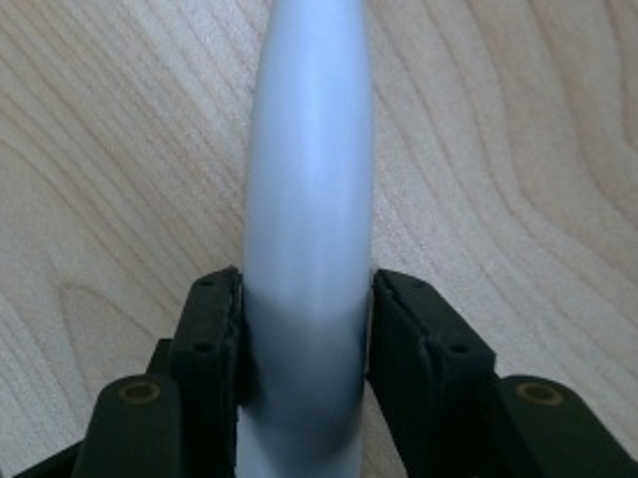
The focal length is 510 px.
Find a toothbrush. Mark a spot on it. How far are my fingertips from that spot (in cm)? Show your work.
Where the fingertips would meet: pixel (303, 307), depth ~ 11.2 cm
Toothbrush: pixel (309, 179), depth ~ 8.2 cm
Forward = object depth - fingertip depth = 8.2 - 11.2 = -3.0 cm
Right of the fingertips ~ -0.1 cm
Down from the fingertips ~ -2.3 cm
Straight-line distance = sqrt(forward**2 + right**2 + down**2) = sqrt((-3.0)**2 + (-0.1)**2 + (-2.3)**2) = 3.8 cm
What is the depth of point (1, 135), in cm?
11.1
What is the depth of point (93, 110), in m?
0.110
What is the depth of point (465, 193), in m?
0.109
